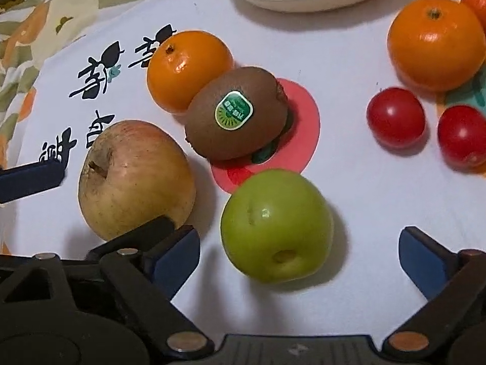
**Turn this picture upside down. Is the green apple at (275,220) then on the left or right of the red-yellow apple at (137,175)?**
left

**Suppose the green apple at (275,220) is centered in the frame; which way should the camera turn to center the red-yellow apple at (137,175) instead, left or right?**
left

